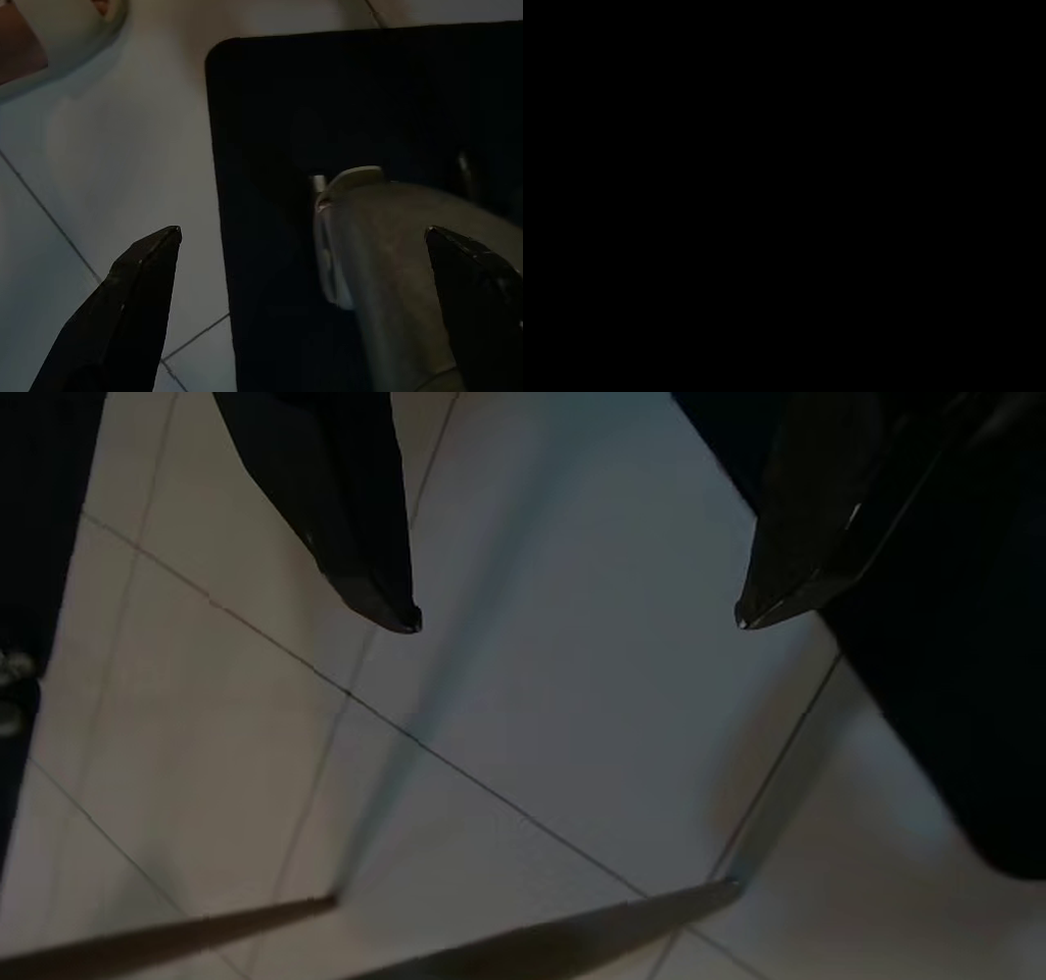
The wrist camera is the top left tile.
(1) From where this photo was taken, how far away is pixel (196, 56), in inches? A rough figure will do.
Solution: 23 in
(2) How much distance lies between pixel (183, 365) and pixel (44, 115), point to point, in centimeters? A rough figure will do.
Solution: 43 cm
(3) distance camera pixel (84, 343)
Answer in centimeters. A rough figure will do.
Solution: 7 cm
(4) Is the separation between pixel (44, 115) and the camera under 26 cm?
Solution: no
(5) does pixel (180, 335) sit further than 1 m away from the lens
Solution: no
